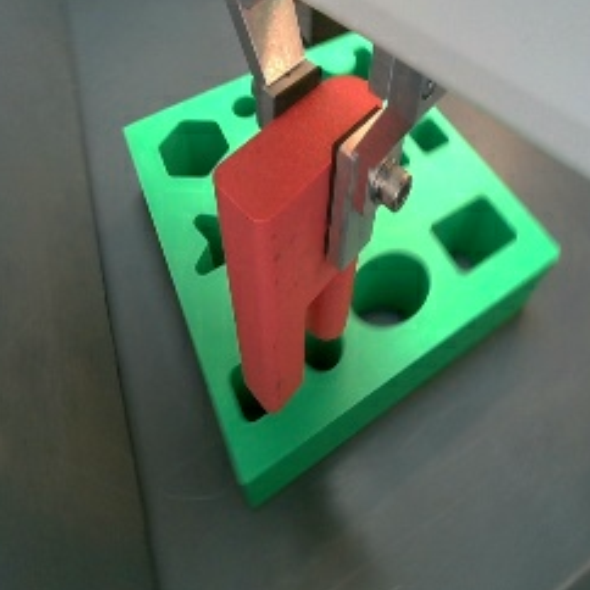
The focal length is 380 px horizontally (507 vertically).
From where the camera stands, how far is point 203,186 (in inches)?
10.57

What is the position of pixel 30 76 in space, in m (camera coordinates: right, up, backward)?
(-0.236, 0.146, -0.336)

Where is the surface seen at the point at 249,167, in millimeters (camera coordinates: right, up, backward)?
(-14, 30, -119)

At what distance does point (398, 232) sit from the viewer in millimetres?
253

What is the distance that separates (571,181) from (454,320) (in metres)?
0.22

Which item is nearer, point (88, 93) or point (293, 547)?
point (293, 547)

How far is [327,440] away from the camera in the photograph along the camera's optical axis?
0.22 metres

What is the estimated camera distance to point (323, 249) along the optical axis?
0.466 ft

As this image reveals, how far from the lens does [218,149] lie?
1.016 ft

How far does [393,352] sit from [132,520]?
16.3 centimetres

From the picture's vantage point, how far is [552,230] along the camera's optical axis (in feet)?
1.05

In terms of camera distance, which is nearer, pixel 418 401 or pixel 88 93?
pixel 418 401

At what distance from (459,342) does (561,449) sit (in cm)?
8.3

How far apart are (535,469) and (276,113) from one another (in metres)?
0.23

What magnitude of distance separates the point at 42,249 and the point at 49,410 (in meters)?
0.09

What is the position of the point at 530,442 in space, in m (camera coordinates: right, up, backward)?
(0.152, -0.072, -0.246)

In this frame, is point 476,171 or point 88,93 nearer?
point 476,171

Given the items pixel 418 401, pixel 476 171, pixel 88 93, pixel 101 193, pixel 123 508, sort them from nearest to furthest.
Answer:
1. pixel 123 508
2. pixel 418 401
3. pixel 476 171
4. pixel 101 193
5. pixel 88 93

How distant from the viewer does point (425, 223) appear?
25.7 centimetres

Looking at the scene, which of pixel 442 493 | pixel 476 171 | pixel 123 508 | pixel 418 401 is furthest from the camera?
pixel 476 171

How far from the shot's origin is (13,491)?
175mm

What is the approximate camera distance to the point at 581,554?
0.22 meters

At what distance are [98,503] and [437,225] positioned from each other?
0.795ft
